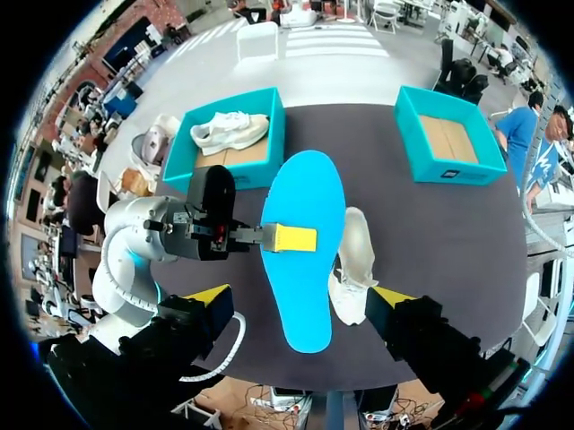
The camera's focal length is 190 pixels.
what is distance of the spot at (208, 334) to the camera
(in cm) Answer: 6.6 centimetres
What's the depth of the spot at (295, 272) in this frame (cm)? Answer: 18.8 centimetres
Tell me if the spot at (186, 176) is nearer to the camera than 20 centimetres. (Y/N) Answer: N
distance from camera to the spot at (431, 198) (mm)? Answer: 481 millimetres
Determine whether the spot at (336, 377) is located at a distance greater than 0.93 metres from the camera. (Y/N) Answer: N
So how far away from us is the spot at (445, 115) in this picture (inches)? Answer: 19.6 inches
